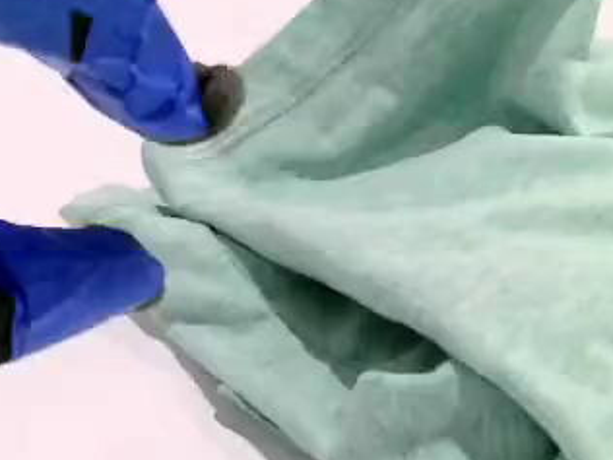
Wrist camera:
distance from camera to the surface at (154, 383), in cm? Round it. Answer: 18
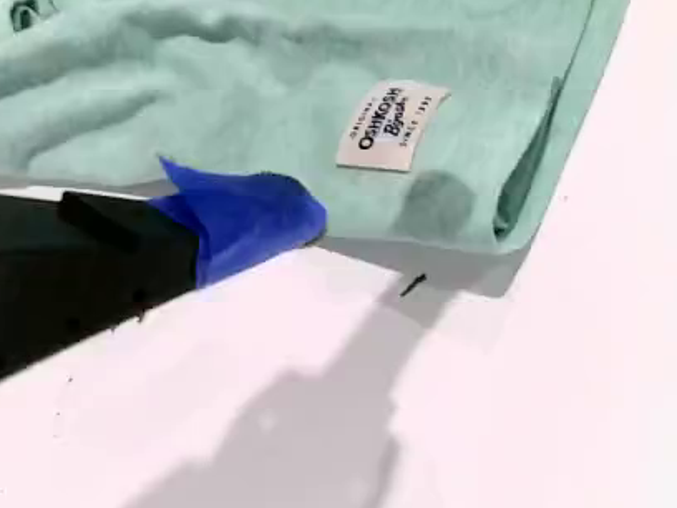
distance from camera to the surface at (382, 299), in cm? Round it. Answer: 16
